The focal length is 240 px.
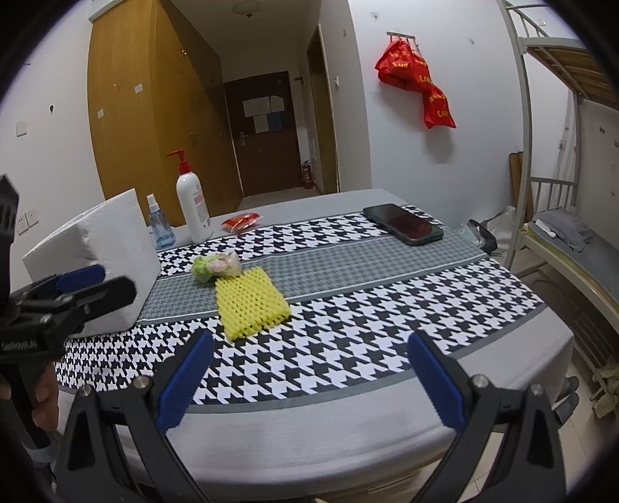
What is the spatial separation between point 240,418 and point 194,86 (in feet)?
8.674

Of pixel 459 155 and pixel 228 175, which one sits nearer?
pixel 459 155

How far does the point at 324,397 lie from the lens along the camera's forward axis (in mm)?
162

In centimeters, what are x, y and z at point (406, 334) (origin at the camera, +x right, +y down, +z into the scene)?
(9.1, 6.7, 20.3)

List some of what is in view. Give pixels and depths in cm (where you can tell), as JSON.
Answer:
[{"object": "tabletop", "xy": [348, 418], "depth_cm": 14.4}, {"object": "yellow foam net", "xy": [250, 303]}, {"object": "white foam box", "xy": [97, 252]}, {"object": "green soft packet", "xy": [217, 266], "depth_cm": 29.4}]

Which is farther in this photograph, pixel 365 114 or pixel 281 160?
pixel 281 160

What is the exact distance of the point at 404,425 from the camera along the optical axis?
130mm

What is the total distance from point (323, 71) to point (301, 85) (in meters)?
1.017

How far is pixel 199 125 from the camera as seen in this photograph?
6.133 ft

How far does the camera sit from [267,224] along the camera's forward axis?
48.6cm

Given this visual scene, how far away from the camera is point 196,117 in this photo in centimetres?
178.6

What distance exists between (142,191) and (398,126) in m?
1.702

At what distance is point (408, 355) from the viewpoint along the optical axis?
0.105 m

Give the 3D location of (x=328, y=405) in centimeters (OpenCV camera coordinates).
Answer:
(1.4, 10.7, 15.5)

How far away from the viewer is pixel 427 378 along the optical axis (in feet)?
0.274

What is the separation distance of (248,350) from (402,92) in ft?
5.011

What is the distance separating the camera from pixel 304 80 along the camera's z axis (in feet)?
8.318

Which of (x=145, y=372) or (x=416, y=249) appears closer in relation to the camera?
(x=145, y=372)
